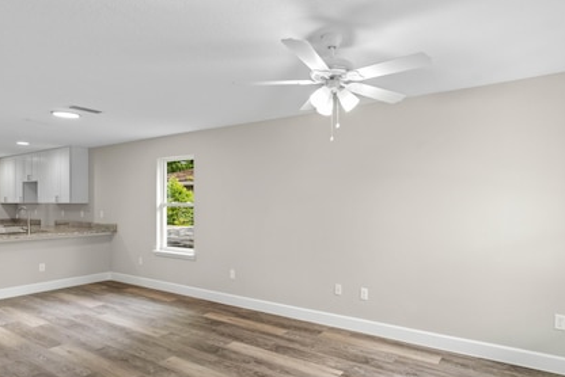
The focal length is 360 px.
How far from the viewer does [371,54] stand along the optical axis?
239cm

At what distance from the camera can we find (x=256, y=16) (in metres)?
1.98

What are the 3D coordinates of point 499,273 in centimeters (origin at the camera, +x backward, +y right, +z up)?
(-281, 181, -71)

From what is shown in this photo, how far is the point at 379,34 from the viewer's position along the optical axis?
210cm

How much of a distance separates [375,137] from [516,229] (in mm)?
1511

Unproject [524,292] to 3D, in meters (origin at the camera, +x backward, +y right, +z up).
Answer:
(-2.69, 1.96, -0.84)

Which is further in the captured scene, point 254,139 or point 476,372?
point 254,139

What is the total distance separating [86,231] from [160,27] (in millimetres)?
5259

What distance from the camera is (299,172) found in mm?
4114

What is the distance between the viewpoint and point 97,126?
4929mm

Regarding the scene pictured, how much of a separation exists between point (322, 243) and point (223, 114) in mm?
1819

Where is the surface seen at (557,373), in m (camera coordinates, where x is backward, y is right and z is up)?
(-2.53, 2.13, -1.43)

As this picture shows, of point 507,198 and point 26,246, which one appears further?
point 26,246

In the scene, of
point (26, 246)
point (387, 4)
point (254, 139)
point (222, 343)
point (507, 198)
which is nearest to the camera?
point (387, 4)

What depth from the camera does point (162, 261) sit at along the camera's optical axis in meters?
5.61

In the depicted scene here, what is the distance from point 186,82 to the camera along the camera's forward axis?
10.2ft

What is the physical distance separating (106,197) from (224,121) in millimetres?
3151

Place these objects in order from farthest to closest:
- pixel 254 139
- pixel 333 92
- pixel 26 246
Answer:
1. pixel 26 246
2. pixel 254 139
3. pixel 333 92

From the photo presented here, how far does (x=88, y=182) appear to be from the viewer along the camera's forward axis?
22.2 ft

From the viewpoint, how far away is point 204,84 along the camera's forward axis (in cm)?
317

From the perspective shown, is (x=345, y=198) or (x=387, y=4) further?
(x=345, y=198)

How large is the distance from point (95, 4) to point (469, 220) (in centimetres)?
298

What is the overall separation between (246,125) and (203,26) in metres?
2.52
